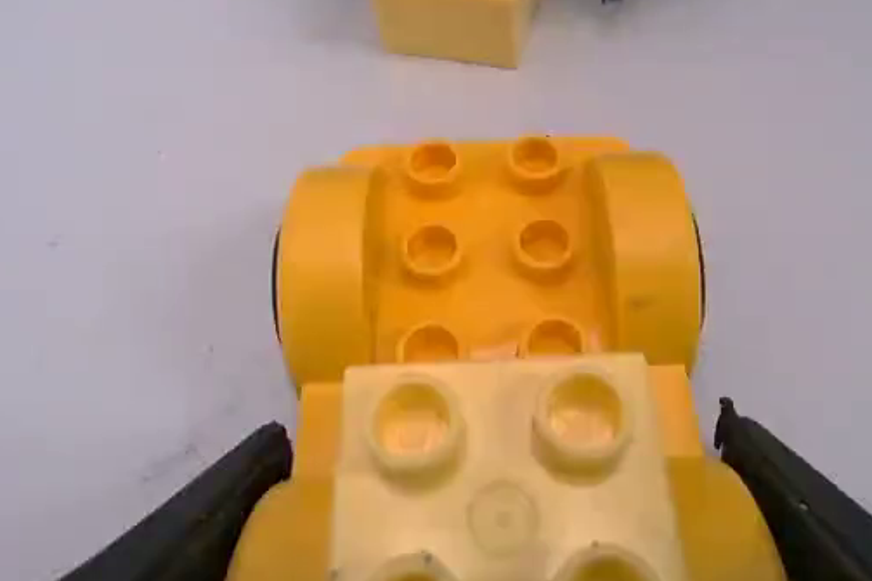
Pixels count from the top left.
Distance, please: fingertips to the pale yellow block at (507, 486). Around 3.0 centimeters, I'd say.
